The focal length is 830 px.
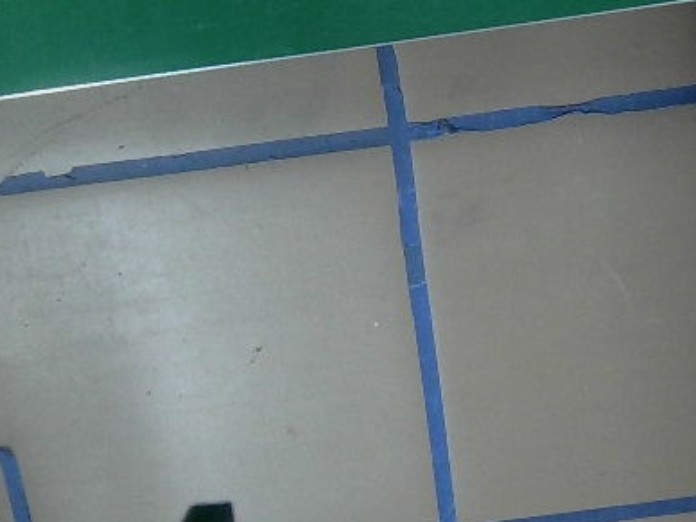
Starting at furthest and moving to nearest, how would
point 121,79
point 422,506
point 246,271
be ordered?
point 422,506
point 246,271
point 121,79

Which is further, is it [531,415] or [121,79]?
[531,415]

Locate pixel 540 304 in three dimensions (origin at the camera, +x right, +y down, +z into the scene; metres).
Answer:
(0.107, 0.024, 0.460)

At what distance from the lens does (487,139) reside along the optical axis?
1.439 feet

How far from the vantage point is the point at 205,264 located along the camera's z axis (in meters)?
0.467

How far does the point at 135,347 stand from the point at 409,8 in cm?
24.9

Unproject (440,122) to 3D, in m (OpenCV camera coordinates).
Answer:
(0.049, -0.073, 0.438)

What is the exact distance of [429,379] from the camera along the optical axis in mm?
476

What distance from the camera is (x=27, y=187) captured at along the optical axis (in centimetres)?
46.2

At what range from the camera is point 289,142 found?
446 mm

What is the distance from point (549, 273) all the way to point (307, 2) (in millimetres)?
201

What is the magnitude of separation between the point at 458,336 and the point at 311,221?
105 millimetres

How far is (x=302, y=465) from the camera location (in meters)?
0.495

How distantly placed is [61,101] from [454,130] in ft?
0.679

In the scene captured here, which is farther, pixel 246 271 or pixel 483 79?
pixel 246 271

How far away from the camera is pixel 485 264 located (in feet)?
1.498

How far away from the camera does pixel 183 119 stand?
44.7 centimetres

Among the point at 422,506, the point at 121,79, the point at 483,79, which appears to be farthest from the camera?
the point at 422,506

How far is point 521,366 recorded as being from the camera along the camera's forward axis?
47.1 centimetres

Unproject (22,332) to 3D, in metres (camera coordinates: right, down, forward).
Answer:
(-0.180, 0.039, 0.484)

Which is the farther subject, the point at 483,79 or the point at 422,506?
the point at 422,506

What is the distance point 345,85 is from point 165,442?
0.229m

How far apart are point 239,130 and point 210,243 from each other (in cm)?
6.4
